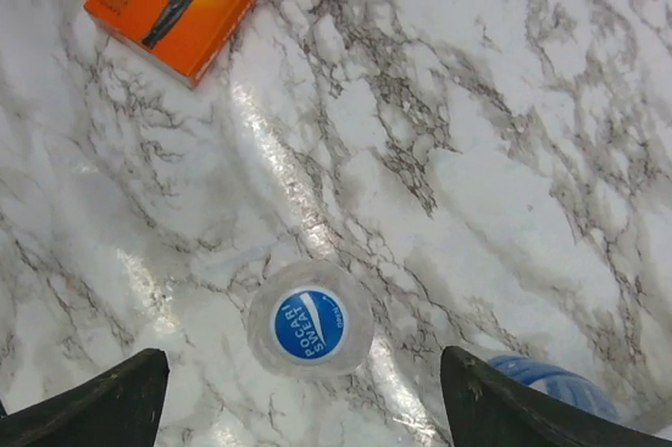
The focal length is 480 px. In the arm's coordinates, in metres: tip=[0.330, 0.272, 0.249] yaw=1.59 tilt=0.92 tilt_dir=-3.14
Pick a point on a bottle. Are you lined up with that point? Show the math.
Bottle: pixel (311, 313)
Going straight down, the gripper lands at: (303, 353)
Error right in the image ≈ 0.003 m
Error up in the image ≈ 0.014 m
Image right, in the arm's axes = (cos(yaw), sin(yaw)) = (cos(1.59), sin(1.59)) = (-0.019, 1.000)
Image up, in the arm's axes = (-sin(yaw), cos(yaw)) = (-1.000, -0.019)
Move = error right · image right + error up · image up = 0.003 · (-0.019, 1.000) + 0.014 · (-1.000, -0.019) = (-0.014, 0.003) m
Target = tip + move = (0.330, 0.272) + (-0.014, 0.003) = (0.316, 0.275) m
Distance to move = √((-0.014)² + 0.003²) = 0.014 m
Lined up (within 0.02 m)? 0.014 < 0.02, so yes
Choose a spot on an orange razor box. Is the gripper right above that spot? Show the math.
Orange razor box: pixel (184, 33)
Going straight down, the gripper lands at: (303, 353)
Error right in the image ≈ -0.093 m
Error up in the image ≈ 0.233 m
Image right, in the arm's axes = (cos(yaw), sin(yaw)) = (cos(1.59), sin(1.59)) = (-0.019, 1.000)
Image up, in the arm's axes = (-sin(yaw), cos(yaw)) = (-1.000, -0.019)
Move = error right · image right + error up · image up = -0.093 · (-0.019, 1.000) + 0.233 · (-1.000, -0.019) = (-0.231, -0.097) m
Target = tip + move = (0.330, 0.272) + (-0.231, -0.097) = (0.099, 0.175) m
Distance to move = √((-0.231)² + (-0.097)²) = 0.251 m
Lined up (within 0.02 m)? 0.251 ≥ 0.02, so no
